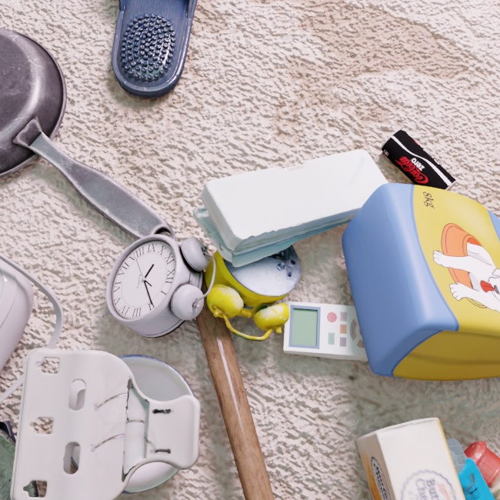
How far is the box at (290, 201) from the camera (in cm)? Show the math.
Edge pixels: (205, 233), (378, 166)
True size ≈ 17.4 cm
Apparent size = √((378 − 205)² + (233 − 166)²) = 186 px
Focal length ≈ 710 px
Depth = focal length × true size ÷ apparent size = 710 × 17.4 ÷ 186 = 66.4 cm
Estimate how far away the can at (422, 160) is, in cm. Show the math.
Edge pixels: (390, 136), (446, 189)
True size ≈ 7.9 cm
Apparent size = √((446 − 390)² + (189 − 136)²) = 77 px
Depth = focal length × true size ÷ apparent size = 710 × 7.9 ÷ 77 = 72.8 cm
